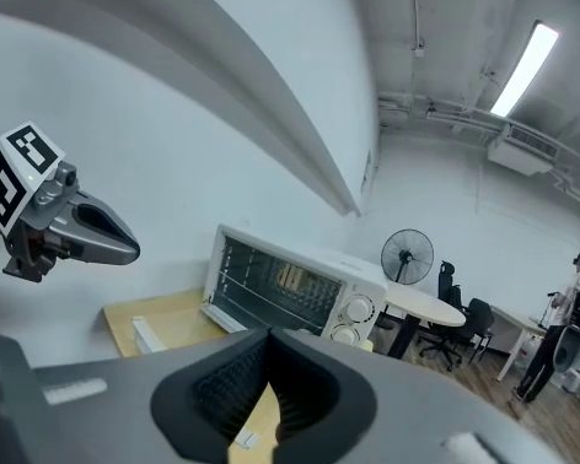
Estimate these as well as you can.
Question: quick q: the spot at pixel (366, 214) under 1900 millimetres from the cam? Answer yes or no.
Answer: no

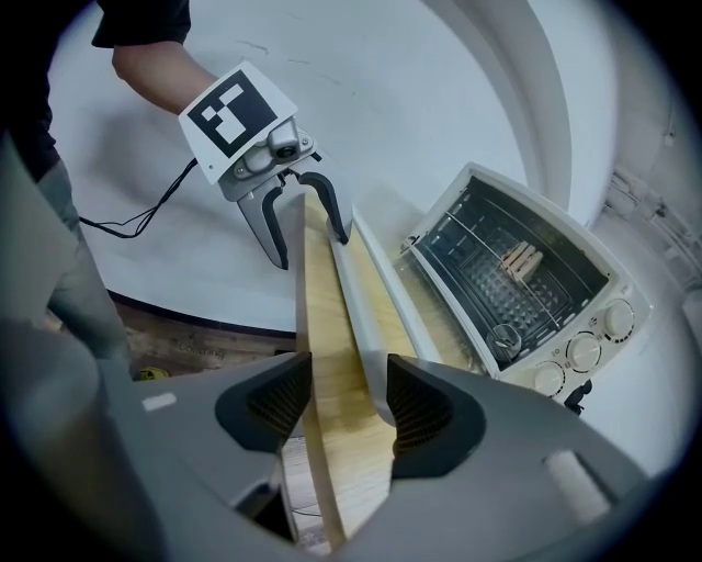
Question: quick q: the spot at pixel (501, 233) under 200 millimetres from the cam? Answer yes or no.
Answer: no

